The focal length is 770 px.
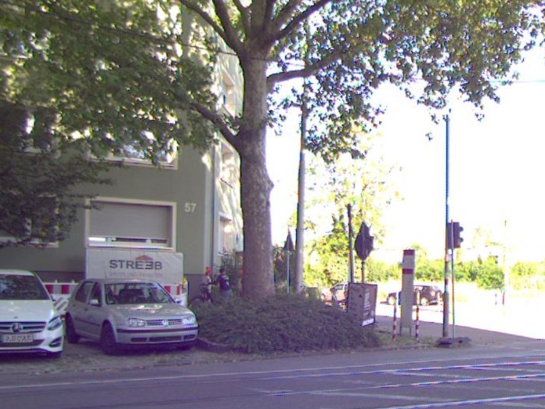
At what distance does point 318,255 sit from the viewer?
6468 cm

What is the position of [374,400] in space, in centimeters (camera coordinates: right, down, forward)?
(116, 212, 851)

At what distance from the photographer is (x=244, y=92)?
63.6 feet

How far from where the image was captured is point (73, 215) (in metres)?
27.3

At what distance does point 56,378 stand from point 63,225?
17.3 meters

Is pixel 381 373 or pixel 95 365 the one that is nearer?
pixel 381 373

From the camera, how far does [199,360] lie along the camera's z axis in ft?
42.8

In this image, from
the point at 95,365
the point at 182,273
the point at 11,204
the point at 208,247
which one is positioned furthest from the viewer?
the point at 208,247

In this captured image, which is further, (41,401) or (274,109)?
(274,109)

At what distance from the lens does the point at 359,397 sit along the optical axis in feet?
28.2

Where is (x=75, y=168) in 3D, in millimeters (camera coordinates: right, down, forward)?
(-5577, -939, 23507)

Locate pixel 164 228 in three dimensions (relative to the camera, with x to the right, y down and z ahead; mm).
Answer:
(-3852, 876, 29018)

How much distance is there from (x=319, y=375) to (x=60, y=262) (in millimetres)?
18205

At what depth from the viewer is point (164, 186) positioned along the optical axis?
28809 mm

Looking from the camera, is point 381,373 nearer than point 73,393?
No

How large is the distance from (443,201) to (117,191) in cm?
1278

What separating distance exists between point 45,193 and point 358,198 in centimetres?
3944

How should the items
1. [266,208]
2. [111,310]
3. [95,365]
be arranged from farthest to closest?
[266,208] > [111,310] > [95,365]

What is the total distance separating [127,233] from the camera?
2846 cm

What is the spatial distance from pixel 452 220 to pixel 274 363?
7.70 metres

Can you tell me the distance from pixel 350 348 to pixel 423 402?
273 inches

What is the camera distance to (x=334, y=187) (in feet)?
213

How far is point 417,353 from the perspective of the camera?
44.8 ft
